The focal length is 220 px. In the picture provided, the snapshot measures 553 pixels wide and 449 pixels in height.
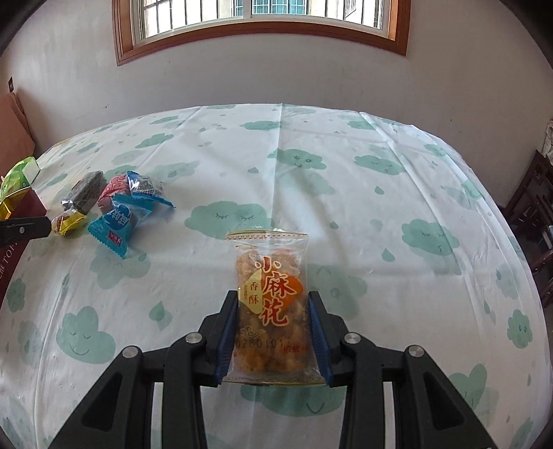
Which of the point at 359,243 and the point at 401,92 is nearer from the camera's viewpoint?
the point at 359,243

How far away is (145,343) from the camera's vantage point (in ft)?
0.334

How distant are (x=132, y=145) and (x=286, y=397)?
40.1cm

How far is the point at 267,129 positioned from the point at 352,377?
1.055 feet

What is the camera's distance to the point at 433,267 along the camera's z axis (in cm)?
14.5

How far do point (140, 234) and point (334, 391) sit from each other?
18.5cm

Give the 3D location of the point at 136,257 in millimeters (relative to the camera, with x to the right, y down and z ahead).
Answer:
(-110, 24, 146)

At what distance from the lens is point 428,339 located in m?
0.104

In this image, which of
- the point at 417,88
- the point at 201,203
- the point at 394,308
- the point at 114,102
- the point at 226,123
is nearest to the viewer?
the point at 394,308

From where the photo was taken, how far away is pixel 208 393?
8.6 centimetres

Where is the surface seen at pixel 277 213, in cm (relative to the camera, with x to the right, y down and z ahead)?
(0.1, -0.9, 18.0)

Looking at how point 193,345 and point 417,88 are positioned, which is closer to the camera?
point 193,345

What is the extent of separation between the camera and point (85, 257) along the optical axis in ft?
0.465

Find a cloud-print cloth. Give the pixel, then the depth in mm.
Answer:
[311,192], 202 mm

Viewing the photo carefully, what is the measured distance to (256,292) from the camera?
10.8cm

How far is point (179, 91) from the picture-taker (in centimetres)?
93.2

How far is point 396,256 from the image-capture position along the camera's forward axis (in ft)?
0.500

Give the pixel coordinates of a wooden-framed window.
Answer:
[262, 29]

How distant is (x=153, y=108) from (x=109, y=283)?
1.267 m
